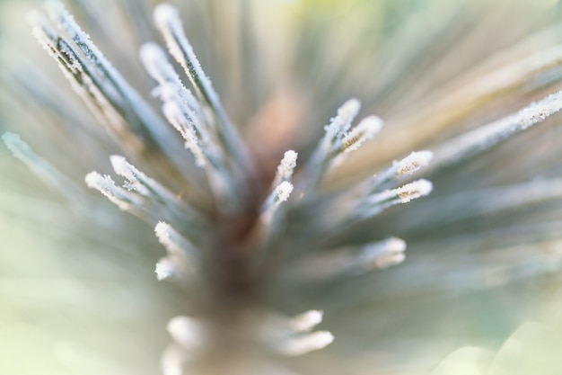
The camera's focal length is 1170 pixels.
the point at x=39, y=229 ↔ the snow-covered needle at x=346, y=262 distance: 3.7 cm
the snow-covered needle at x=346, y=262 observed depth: 14.0 cm
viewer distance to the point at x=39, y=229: 14.2 cm
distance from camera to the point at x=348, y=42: 14.6 cm
